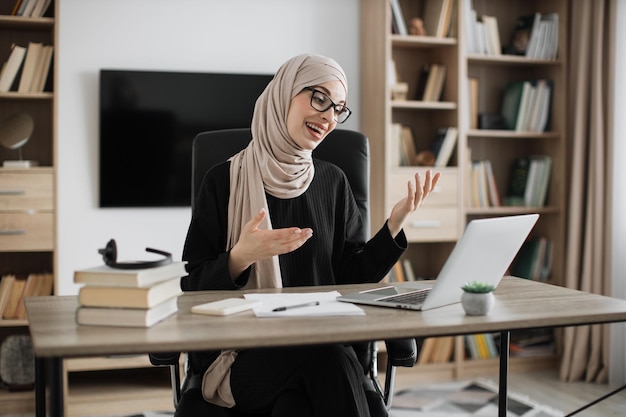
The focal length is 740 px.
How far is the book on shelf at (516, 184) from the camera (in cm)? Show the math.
Endpoints: (519, 157), (513, 205)
Real size ≈ 26.7 cm
Size in pixels = sqrt((519 - 513)^2 + (205 - 157)^2) = 48 px
Depth = focal length * real size / size in pixels = 740 * 26.7 / 48 = 411.6 cm
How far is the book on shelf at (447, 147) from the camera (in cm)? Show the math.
Endpoints: (454, 127), (439, 167)
Real size ≈ 21.7 cm
Size in pixels = sqrt((454 - 439)^2 + (167 - 127)^2) = 43 px
Depth = focal length * real size / size in pixels = 740 * 21.7 / 43 = 373.4 cm
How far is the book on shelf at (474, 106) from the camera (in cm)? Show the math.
Endpoints: (473, 77), (474, 128)
Real size ≈ 26.8 cm
Size in pixels = sqrt((474 - 473)^2 + (128 - 77)^2) = 51 px
Depth = focal length * real size / size in pixels = 740 * 26.8 / 51 = 388.9 cm
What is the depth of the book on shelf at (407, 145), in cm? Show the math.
Endpoints: (407, 126), (410, 165)
Real size ≈ 20.1 cm
Size in pixels = sqrt((410 - 407)^2 + (165 - 126)^2) = 39 px
Depth = focal length * real size / size in pixels = 740 * 20.1 / 39 = 381.4 cm
